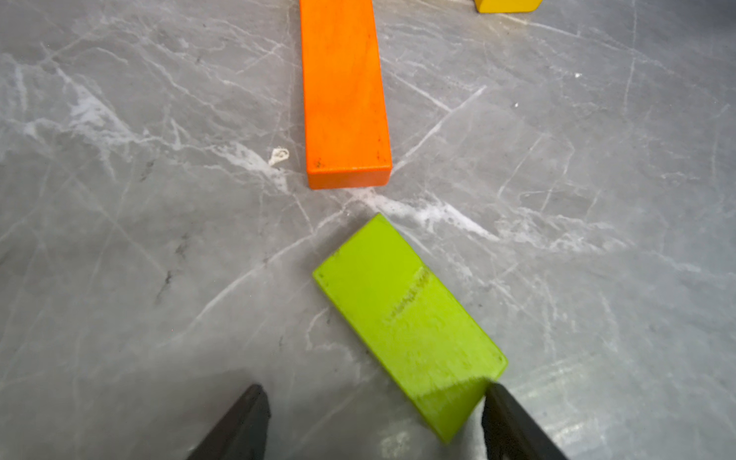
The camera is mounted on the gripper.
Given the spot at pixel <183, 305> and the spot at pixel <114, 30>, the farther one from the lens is the spot at pixel <114, 30>.
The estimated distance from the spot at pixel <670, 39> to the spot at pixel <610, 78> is 1.8 inches.
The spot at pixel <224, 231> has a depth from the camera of 4.5 inches.
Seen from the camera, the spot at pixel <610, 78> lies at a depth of 5.7 inches.
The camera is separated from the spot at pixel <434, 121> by 5.2 inches.
